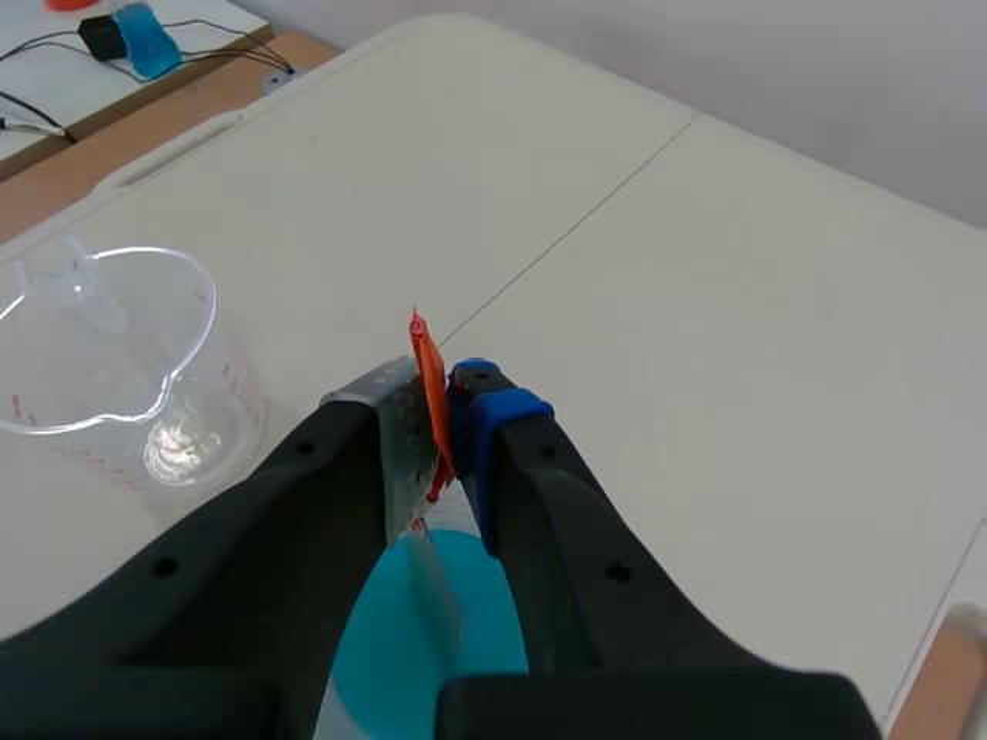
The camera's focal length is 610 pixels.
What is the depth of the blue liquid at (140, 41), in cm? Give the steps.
True span ≈ 5.8 cm
Opposite edges: (126, 49), (163, 29)
Span in the image = √((163 - 126)² + (49 - 29)²) = 42 px
Depth = focal length × true span / span in the image = 610 × 5.8 / 42 = 84.2 cm
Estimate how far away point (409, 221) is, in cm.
38.6
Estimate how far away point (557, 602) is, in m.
0.069
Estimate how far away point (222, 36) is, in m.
0.921
